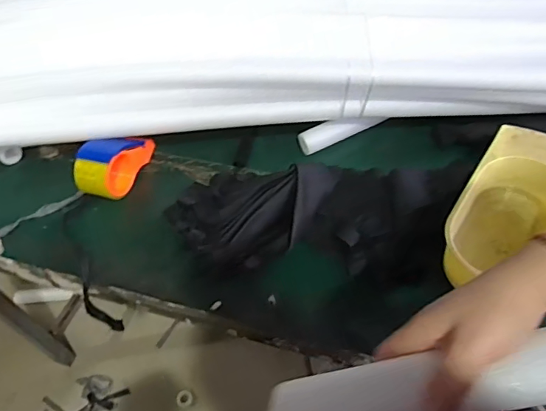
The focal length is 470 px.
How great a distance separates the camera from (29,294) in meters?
1.57

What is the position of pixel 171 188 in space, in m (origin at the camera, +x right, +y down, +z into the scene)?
(-0.194, -0.033, 0.900)

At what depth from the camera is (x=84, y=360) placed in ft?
4.92

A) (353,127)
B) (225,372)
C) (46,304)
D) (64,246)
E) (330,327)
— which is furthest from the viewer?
(46,304)

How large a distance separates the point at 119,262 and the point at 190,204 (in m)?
0.16

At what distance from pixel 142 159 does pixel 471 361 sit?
0.75 m

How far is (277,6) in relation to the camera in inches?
32.29

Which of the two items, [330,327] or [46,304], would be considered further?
[46,304]

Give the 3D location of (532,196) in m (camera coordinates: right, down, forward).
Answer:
(0.417, -0.014, 0.758)

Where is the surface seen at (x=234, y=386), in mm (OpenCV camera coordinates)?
(-117, 548, 1427)

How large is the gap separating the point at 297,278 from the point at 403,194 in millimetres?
214

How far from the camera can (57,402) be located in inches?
54.86

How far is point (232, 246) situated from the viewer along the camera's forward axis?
73.6 cm

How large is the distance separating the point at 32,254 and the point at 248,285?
1.255ft

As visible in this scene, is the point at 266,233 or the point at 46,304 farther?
the point at 46,304

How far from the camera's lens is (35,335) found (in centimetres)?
131.6

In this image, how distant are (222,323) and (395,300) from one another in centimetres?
26.2

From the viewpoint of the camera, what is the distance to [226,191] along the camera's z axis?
2.624ft

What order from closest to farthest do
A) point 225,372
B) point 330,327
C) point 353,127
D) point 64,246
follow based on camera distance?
point 330,327
point 64,246
point 353,127
point 225,372

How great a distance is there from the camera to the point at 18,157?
3.183ft

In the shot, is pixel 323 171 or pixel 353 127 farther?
pixel 353 127

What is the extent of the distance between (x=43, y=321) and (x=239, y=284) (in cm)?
116.1

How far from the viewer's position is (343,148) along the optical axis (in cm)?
90.9
